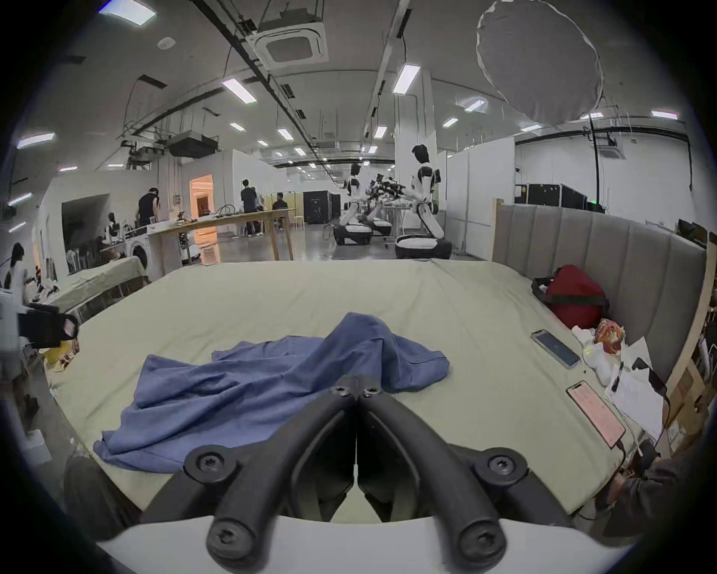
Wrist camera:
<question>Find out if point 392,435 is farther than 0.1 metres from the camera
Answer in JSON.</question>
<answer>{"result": false}</answer>
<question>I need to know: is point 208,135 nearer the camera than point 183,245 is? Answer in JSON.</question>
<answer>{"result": false}</answer>
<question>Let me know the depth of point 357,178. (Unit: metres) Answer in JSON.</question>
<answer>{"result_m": 3.49}</answer>
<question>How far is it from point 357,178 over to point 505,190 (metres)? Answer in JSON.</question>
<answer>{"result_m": 2.45}</answer>
